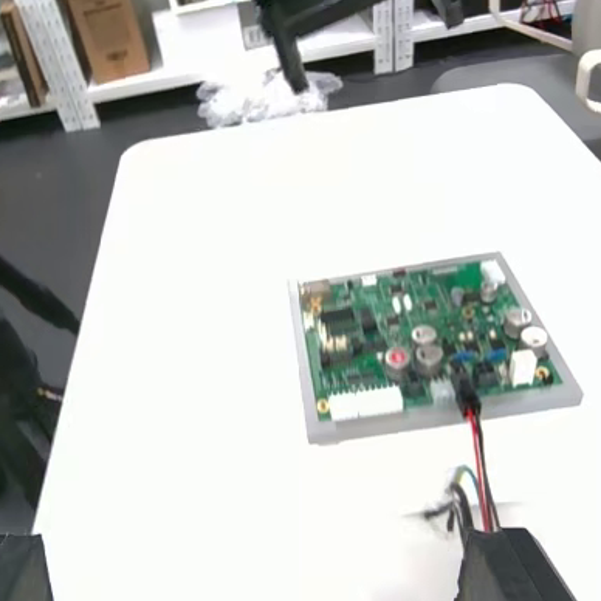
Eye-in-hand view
**Question:** The green circuit board — how wide is it in reality? Reply in plain English.
**Answer:** The green circuit board is approximately 187 mm in width.

